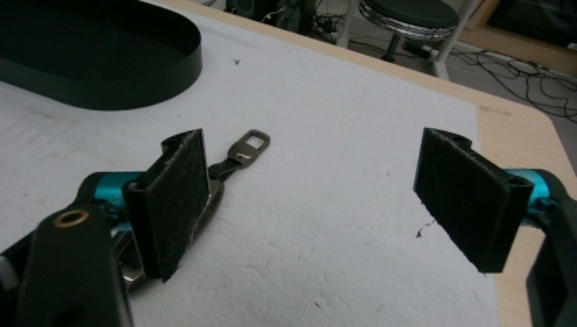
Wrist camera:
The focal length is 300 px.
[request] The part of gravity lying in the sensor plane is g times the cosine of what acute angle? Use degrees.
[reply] 47°
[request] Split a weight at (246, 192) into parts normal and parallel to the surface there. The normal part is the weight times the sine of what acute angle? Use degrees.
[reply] 90°
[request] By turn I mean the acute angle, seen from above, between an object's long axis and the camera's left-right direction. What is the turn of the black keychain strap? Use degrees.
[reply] 63°
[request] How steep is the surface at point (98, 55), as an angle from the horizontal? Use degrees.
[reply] 0°
